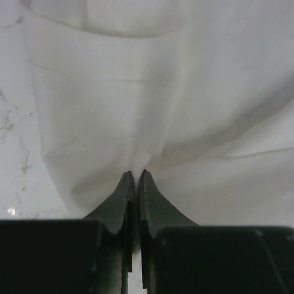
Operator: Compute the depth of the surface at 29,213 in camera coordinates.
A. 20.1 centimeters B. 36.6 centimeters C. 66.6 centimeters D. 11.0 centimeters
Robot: A
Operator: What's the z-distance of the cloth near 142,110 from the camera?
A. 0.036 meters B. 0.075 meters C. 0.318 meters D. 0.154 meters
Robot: D
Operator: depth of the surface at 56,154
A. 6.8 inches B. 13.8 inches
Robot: A
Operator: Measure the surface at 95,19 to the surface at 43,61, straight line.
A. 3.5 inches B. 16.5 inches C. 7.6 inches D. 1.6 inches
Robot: D
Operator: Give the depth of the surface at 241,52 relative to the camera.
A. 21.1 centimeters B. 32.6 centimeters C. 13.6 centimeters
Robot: C
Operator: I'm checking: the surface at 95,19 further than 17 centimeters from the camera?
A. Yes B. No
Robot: B
